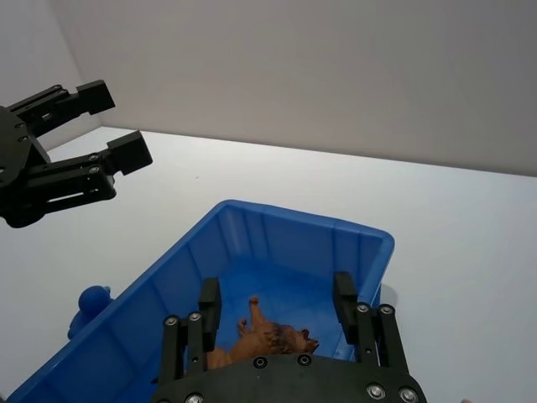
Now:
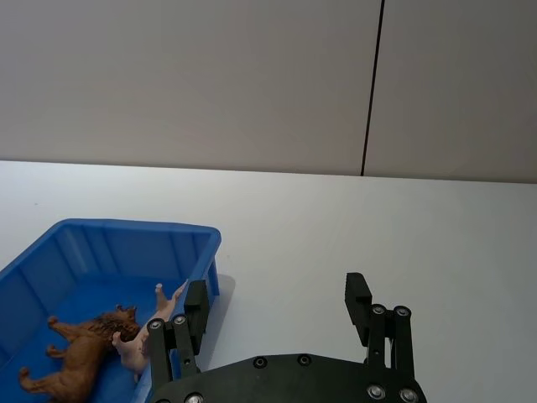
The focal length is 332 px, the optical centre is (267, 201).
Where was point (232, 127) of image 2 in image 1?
[397, 110]
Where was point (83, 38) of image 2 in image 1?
[252, 15]
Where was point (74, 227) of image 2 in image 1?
[234, 208]
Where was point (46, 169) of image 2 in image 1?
[205, 144]
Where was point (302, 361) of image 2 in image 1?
on the gripper
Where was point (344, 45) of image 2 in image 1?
out of view
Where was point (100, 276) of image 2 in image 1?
[251, 260]
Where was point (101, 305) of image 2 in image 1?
[252, 290]
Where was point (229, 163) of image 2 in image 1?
[387, 151]
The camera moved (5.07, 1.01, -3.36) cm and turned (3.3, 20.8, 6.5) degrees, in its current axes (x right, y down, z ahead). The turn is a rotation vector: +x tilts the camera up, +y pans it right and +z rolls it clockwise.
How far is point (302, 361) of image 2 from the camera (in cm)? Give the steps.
In image 1: it moves with the camera, so can't triangulate
Depth by eye ≈ 11.2 cm
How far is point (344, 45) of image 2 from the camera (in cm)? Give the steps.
In image 1: out of view, so can't triangulate
Depth by eye ≈ 45.0 cm
